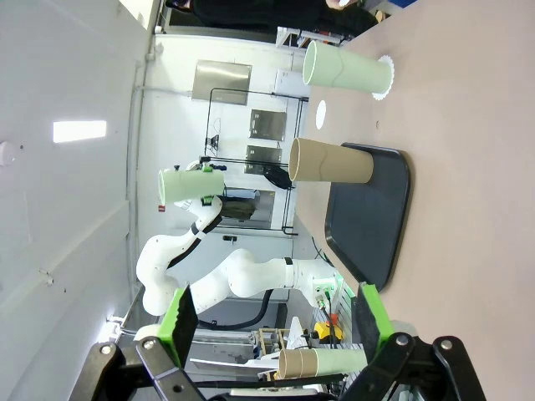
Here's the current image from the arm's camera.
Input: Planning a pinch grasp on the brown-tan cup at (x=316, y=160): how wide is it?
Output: 2.9 inches
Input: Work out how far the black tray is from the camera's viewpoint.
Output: 23.7 inches
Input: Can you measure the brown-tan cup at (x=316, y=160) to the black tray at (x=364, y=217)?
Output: 6.4 inches
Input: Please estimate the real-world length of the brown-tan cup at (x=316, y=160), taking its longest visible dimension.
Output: 6.7 inches
